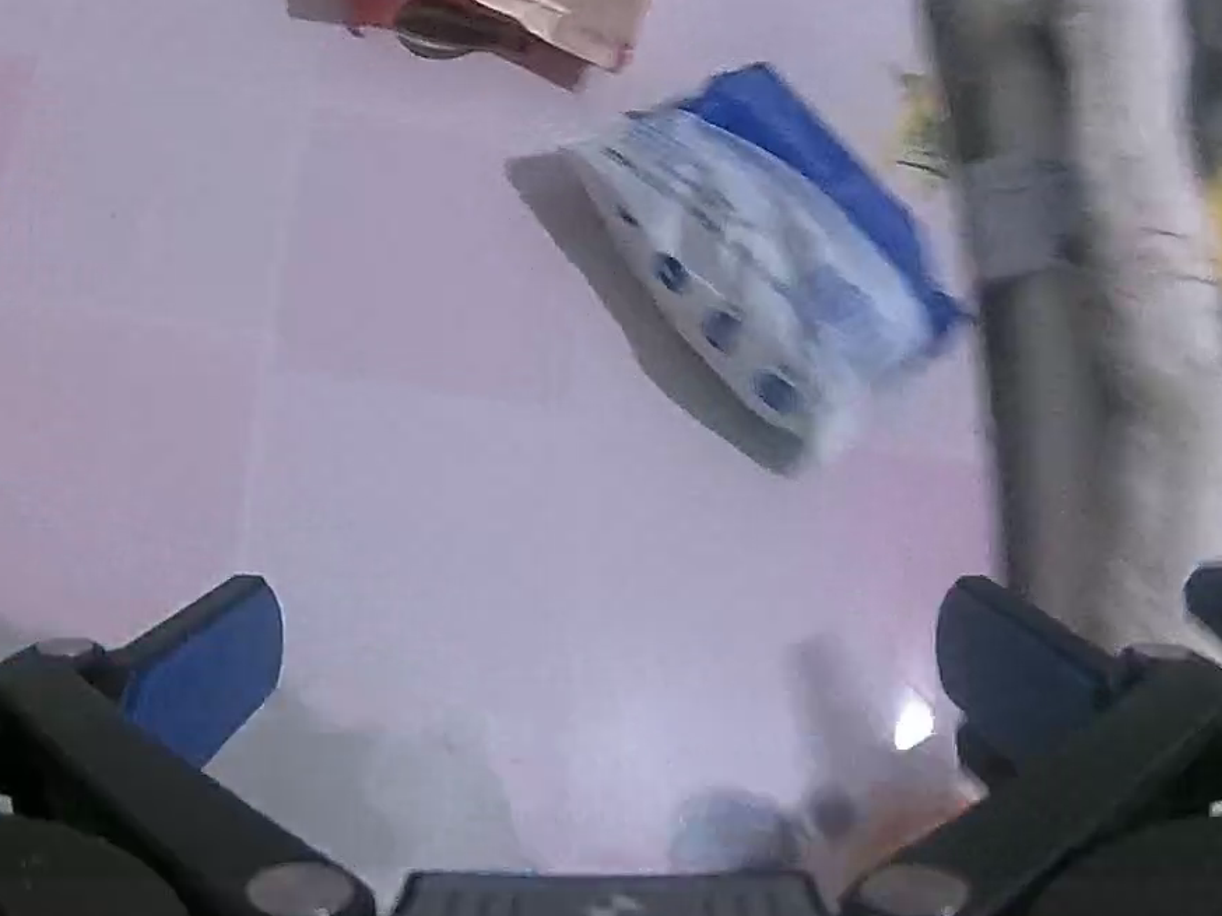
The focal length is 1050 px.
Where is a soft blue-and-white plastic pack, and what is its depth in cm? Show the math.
Location: (758, 232)
Edge pixels: (642, 112), (896, 380)
Size in pixels = sqrt((896 - 642)**2 + (380 - 112)**2) = 369 px
Actual size ~ 12.1 cm
Depth = focal length * actual size / size in pixels = 1050 * 12.1 / 369 = 34.4 cm
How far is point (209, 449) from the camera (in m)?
0.28
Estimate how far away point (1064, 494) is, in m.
0.36
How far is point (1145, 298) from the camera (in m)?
0.36
